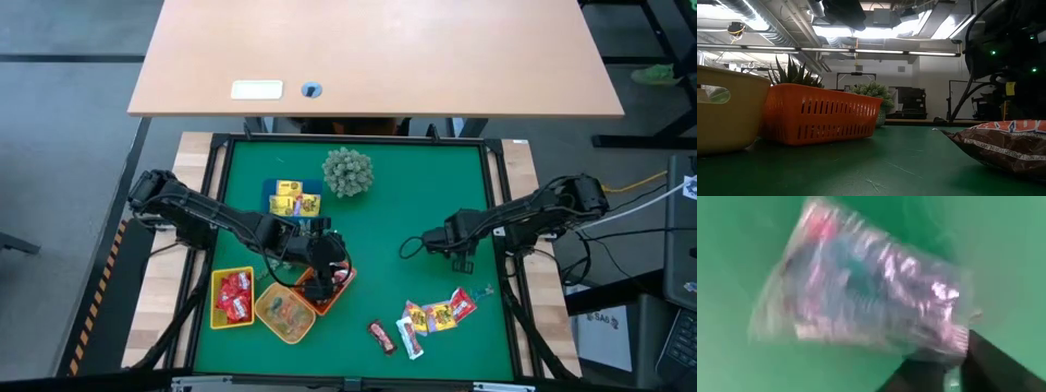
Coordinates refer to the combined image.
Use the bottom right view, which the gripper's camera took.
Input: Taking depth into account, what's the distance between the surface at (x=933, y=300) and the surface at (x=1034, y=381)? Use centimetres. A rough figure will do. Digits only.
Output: 4
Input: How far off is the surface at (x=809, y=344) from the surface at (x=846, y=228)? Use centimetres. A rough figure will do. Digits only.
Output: 4
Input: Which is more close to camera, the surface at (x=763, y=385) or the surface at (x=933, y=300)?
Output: surface at (x=933, y=300)
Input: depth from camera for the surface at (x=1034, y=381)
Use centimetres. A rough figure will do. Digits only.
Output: 7
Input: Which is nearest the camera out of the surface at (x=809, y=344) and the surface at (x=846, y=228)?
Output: surface at (x=846, y=228)
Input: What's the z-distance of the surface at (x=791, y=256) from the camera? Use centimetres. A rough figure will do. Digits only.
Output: 10
